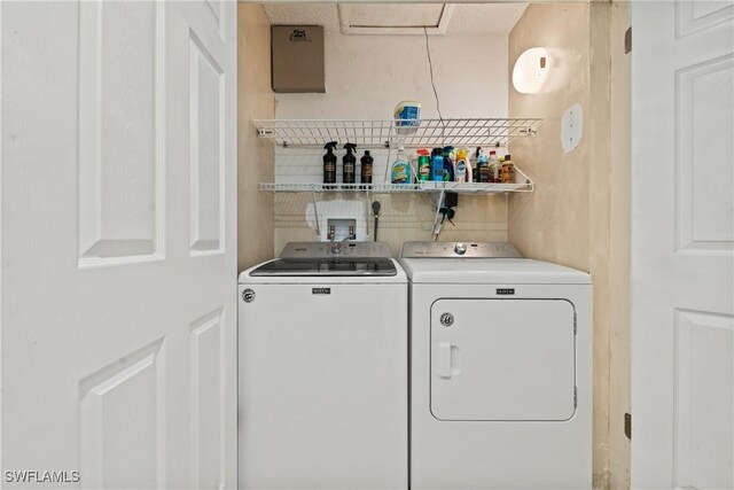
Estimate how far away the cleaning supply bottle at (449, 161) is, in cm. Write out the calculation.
Edge pixels: (448, 145), (449, 181)
Physical size ≈ 21.7 cm
Apparent size = √((449 - 448)² + (181 - 145)²) = 36 px
Focal length ≈ 340 px
Depth = focal length · physical size / apparent size = 340 · 21.7 / 36 = 204.9 cm
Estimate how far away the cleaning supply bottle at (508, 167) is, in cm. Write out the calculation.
Edge pixels: (507, 154), (508, 183)
Physical size ≈ 17.5 cm
Apparent size = √((508 - 507)² + (183 - 154)²) = 29 px
Depth = focal length · physical size / apparent size = 340 · 17.5 / 29 = 205.2 cm
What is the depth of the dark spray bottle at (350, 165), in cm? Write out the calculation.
Edge pixels: (349, 142), (349, 188)
Physical size ≈ 28.9 cm
Apparent size = 188 - 142 = 46 px
Depth = focal length · physical size / apparent size = 340 · 28.9 / 46 = 213.6 cm
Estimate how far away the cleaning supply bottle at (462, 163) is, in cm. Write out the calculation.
Edge pixels: (459, 148), (463, 182)
Physical size ≈ 20.7 cm
Apparent size = √((463 - 459)² + (182 - 148)²) = 34 px
Depth = focal length · physical size / apparent size = 340 · 20.7 / 34 = 207.0 cm
